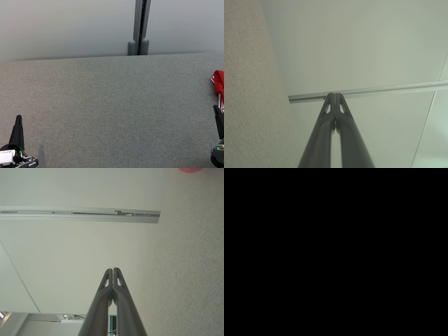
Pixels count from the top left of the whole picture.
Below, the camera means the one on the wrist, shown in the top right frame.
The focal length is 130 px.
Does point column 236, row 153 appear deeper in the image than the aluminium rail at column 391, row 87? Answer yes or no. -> No
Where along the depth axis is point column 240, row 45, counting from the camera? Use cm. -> Somewhere near 23.0 centimetres.
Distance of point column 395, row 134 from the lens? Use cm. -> Close to 103.9 centimetres.
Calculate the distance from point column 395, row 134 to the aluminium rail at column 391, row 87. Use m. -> 0.461 metres
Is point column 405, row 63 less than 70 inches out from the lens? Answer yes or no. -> Yes
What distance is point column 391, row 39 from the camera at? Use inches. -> Looks like 28.0 inches.
